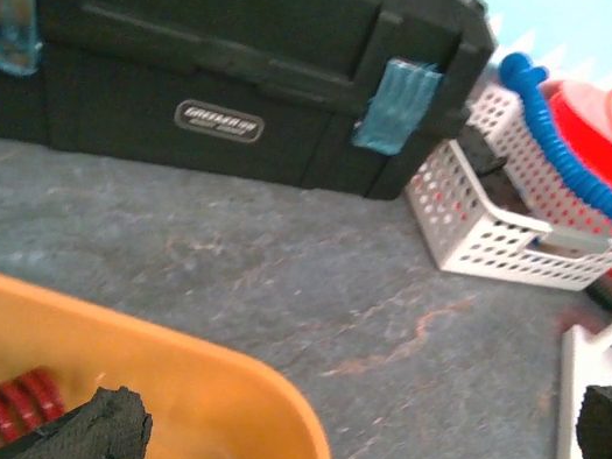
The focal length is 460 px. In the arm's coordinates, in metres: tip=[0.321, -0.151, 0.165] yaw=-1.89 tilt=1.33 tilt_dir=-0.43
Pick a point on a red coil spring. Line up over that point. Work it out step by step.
Red coil spring: pixel (25, 402)
Where the gripper would land: below the image
Offset right in the image ≈ -0.102 m
Offset up in the image ≈ 0.054 m
Image right, in the arm's axes = (cos(yaw), sin(yaw)) = (cos(-1.89), sin(-1.89)) = (-0.314, -0.949)
Image up, in the arm's axes = (-sin(yaw), cos(yaw)) = (0.949, -0.314)
Move = offset right × image right + offset up × image up = -0.102 × (-0.314, -0.949) + 0.054 × (0.949, -0.314) = (0.083, 0.080) m
Target = tip + move = (0.321, -0.151) + (0.083, 0.080) = (0.404, -0.071) m
Length of the move = √(0.083² + 0.080²) = 0.115 m
Lined up to begin with (within 0.02 m)? 0.115 ≥ 0.02, so no
